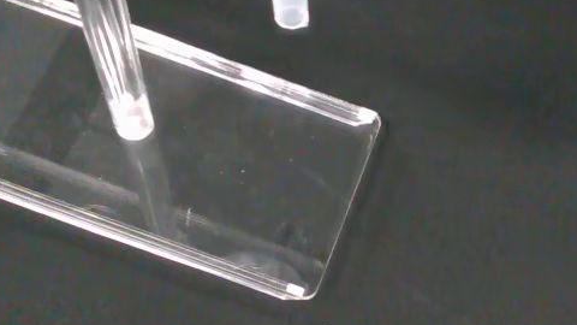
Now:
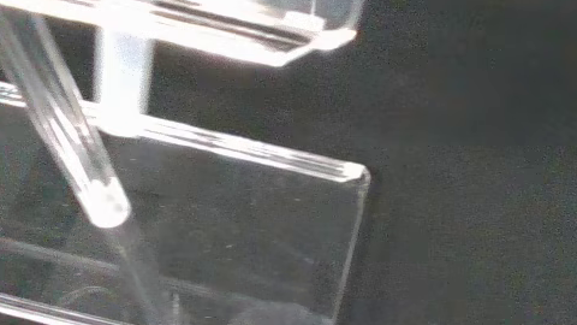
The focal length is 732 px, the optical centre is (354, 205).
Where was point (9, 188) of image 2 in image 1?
[41, 92]
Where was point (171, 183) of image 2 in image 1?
[194, 107]
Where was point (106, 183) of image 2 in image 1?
[136, 97]
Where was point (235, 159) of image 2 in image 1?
[256, 92]
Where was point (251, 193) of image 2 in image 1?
[268, 126]
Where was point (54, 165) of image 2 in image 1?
[86, 76]
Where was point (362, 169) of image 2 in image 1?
[375, 115]
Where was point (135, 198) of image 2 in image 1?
[158, 116]
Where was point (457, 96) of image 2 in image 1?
[471, 62]
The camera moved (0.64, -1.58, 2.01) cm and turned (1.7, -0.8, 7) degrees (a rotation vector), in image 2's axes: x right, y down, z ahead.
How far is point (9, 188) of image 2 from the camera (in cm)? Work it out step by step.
In image 1: (41, 92)
Lens distortion: small
With the camera's turn undone = (41, 92) rotated by (-1.7, 0.8, -7) degrees = (44, 153)
Disparity in x = 44 - 9 = 35 px
Pixels from centre = 44 - 354 = -310 px
Depth = (focal length * move right - pixels from centre * move ahead) / disparity = (732 * 0.64 - (-310) * 2.01) / 35 = (468.48 - (-623.1)) / 35 = 1091.58 / 35 = 31.2 cm
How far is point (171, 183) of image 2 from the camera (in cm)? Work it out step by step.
In image 1: (194, 107)
Lens distortion: small
With the camera's turn undone = (194, 107) rotated by (-1.7, 0.8, -7) degrees = (196, 149)
Disparity in y = 149 - 183 = -34 px
Pixels from centre = 149 - 205 = -56 px
Depth = (focal length * move down - pixels from centre * move ahead) / disparity = (732 * (-1.58) - (-56) * 2.01) / (-34) = (-1156.56 - (-112.56)) / (-34) = -1044 / (-34) = 30.7 cm
